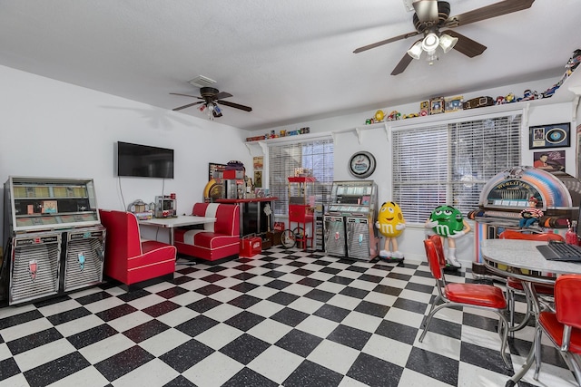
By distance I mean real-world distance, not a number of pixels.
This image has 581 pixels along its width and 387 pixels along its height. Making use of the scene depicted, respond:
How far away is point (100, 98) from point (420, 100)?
18.5 feet

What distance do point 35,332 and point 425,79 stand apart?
5.58 metres

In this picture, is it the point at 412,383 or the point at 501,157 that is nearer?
the point at 412,383

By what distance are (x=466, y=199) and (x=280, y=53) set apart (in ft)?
12.9

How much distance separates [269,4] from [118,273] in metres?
3.80

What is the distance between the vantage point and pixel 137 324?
2.67m

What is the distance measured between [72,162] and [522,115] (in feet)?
23.0

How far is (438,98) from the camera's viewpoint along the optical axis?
4.61m

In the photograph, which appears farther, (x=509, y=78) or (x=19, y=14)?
(x=509, y=78)

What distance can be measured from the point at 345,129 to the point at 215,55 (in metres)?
3.15

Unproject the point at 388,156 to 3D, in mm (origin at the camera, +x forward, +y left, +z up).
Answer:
(5219, -1940, 740)

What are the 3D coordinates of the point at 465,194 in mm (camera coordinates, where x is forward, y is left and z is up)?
(4586, -3053, -16)

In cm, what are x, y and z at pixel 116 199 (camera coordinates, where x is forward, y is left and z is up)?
(464, 307, -11)

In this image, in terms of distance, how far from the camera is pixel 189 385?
1829 millimetres

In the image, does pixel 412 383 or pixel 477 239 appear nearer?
pixel 412 383

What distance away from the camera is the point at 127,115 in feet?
15.6

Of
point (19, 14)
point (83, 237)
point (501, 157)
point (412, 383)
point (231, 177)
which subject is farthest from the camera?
point (231, 177)

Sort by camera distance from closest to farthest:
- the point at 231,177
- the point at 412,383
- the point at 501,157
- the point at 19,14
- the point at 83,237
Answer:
1. the point at 412,383
2. the point at 19,14
3. the point at 83,237
4. the point at 501,157
5. the point at 231,177

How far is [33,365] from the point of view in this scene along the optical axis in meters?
2.04

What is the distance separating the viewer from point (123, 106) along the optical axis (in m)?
4.70

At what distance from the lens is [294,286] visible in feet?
12.0

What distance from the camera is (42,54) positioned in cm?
318

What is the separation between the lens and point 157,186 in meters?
5.21
